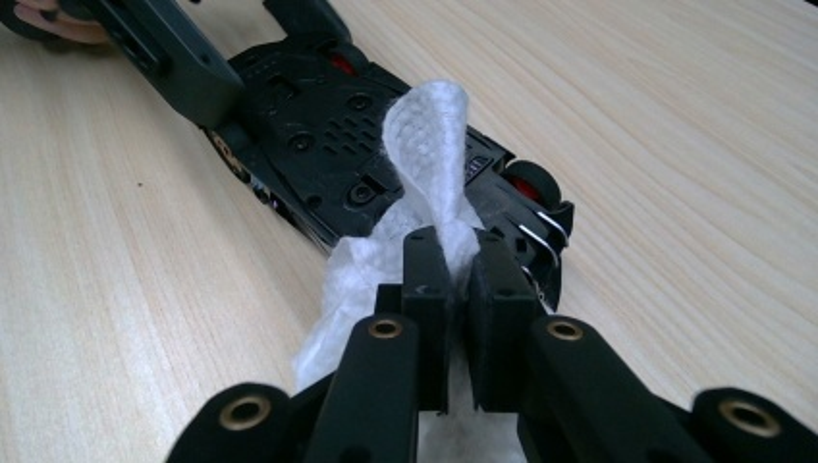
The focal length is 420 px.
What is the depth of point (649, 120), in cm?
21.5
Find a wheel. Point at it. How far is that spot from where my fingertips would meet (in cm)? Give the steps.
Where the fingertips would meet: at (441, 255), depth: about 11.2 cm
Wheel: at (527, 176), depth: about 12.1 cm
Ahead = object depth - fingertip depth = 12.1 - 11.2 = 0.9 cm
Right of the fingertips: about 2.5 cm
Down from the fingertips: about -2.2 cm
Distance = sqrt(ahead^2 + right^2 + down^2) = sqrt(0.9^2 + 2.5^2 + (-2.2)^2) = 3.4 cm
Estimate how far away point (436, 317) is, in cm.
7.3
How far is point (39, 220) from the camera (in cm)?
15.6
